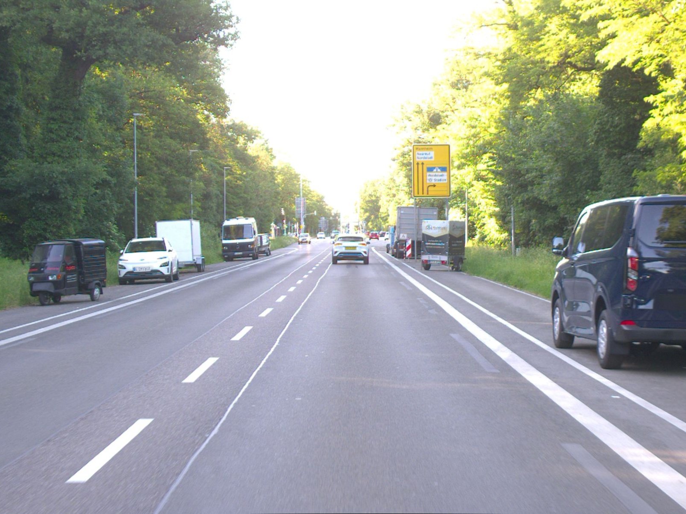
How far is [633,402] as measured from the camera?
1365cm

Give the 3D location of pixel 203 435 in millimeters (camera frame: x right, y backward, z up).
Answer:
(-1055, -11088, -1337)

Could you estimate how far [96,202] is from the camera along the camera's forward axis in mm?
64411

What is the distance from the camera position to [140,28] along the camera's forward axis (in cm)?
5798

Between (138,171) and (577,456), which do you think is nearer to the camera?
(577,456)

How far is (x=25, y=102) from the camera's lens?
218 feet

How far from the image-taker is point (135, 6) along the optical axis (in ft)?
190

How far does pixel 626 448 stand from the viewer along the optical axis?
10.7 m

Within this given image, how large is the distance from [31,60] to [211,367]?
51880 millimetres

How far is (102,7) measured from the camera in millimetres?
57582

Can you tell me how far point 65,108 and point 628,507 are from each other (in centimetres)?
5770

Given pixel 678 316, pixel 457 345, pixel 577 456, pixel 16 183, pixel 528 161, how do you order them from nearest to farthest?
pixel 577 456, pixel 678 316, pixel 457 345, pixel 16 183, pixel 528 161

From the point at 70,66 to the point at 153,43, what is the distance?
50.3 feet

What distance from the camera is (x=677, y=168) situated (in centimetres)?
4526

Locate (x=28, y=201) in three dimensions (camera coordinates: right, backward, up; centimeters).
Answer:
(-1388, -6517, 242)

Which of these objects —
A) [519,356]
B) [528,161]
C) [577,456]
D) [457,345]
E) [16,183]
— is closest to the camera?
[577,456]

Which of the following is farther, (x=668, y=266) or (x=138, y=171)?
(x=138, y=171)

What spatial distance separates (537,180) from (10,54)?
26.7m

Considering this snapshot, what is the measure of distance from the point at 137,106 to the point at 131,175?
370 centimetres

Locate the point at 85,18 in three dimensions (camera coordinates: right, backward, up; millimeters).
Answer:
(-9971, -57177, 9219)

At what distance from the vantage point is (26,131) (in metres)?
66.4

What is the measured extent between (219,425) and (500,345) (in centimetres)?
934

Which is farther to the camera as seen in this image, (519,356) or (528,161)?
(528,161)
